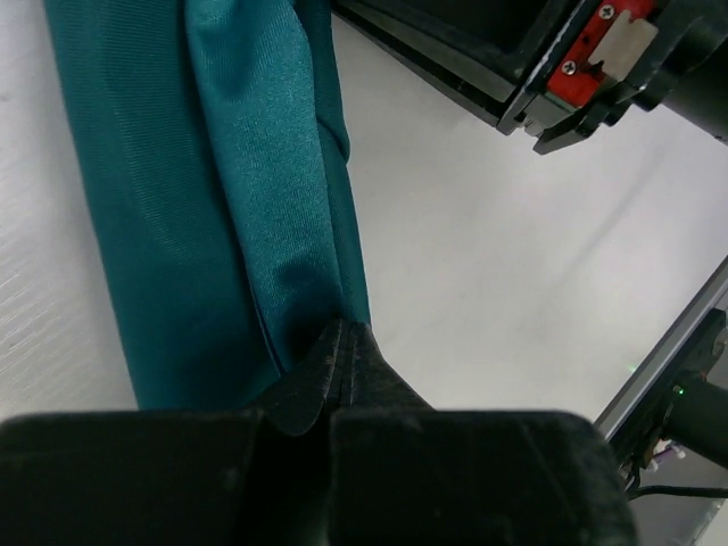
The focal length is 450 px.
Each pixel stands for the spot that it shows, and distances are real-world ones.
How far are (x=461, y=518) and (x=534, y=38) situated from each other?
9.5 centimetres

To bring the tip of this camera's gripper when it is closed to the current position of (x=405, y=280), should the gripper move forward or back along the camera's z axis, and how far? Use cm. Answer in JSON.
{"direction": "forward", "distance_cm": 3.9}

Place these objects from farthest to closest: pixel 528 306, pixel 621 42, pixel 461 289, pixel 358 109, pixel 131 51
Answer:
pixel 528 306, pixel 461 289, pixel 358 109, pixel 131 51, pixel 621 42

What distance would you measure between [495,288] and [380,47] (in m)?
0.13

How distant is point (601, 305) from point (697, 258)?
0.15 metres

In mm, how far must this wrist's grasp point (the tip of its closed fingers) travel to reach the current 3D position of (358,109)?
74

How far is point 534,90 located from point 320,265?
0.08 m

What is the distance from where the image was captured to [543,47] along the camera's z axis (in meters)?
0.09

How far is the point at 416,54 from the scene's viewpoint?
12.8 cm

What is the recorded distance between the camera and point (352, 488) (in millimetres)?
31

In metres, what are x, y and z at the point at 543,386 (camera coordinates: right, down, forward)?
(0.112, 0.068, 0.283)

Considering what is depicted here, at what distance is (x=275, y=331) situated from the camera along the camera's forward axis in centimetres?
14.1

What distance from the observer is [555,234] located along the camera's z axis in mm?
239

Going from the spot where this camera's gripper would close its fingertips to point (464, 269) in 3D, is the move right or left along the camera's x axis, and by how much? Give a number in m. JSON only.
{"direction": "right", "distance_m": 0.051}

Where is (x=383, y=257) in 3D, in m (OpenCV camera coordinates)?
(0.007, -0.009, 0.179)

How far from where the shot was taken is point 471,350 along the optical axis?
0.752 ft

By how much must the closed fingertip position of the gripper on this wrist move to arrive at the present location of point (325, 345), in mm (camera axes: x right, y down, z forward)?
(-5, 1, -35)

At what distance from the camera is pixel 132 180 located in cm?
11.5

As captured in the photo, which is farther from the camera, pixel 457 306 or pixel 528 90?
pixel 457 306

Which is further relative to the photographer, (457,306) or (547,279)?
(547,279)

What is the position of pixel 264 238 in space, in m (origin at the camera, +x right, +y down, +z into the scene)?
(-0.031, -0.012, 0.132)

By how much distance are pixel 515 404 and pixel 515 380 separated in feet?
0.06

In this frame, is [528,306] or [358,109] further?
[528,306]

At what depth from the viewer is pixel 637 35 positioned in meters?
0.09

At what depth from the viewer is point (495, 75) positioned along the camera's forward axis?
0.10 m

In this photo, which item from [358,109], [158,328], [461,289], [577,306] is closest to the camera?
[158,328]

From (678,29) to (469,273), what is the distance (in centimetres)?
13.5
